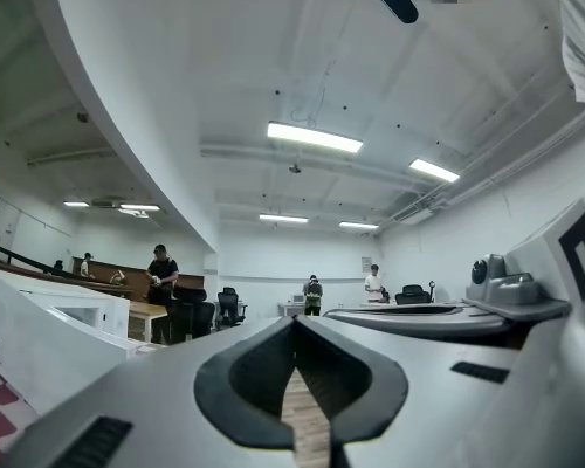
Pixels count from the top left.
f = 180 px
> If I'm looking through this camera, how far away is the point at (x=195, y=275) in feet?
14.9
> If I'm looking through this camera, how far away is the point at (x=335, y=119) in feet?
8.0
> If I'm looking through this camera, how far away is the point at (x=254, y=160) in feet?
10.0
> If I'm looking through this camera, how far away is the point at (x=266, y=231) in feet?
17.4
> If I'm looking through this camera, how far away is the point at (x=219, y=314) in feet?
11.7
